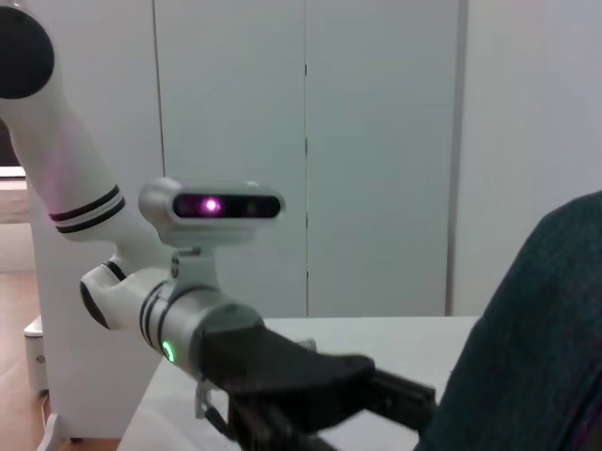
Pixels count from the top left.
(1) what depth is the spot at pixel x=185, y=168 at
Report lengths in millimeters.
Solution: ~1411 mm
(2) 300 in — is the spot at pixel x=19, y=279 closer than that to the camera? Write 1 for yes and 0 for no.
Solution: 1
